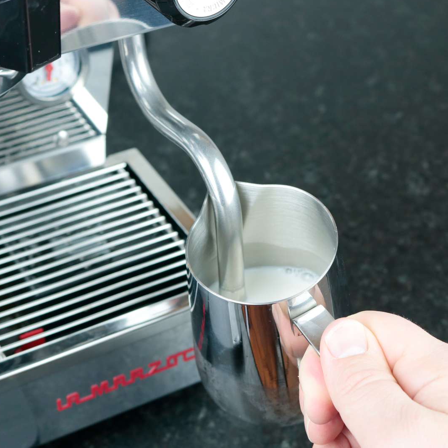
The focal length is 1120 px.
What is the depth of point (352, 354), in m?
0.47
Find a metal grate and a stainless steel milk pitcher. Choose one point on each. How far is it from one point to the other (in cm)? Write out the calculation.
Metal grate: pixel (51, 266), depth ≈ 60.0 cm
Stainless steel milk pitcher: pixel (265, 328), depth ≈ 49.5 cm
Difference in the image plane ≈ 11.0 cm
Depth difference = 60.0 - 49.5 = 10.5 cm
Total distance = √(difference in the image plane² + depth difference²) = √(11.0² + 10.5²) = 15.2 cm
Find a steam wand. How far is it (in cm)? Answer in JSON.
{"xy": [199, 157], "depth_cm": 52.5}
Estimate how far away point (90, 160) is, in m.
0.67
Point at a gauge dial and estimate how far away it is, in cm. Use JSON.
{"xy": [54, 79], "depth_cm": 64.1}
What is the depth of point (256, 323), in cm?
49.5
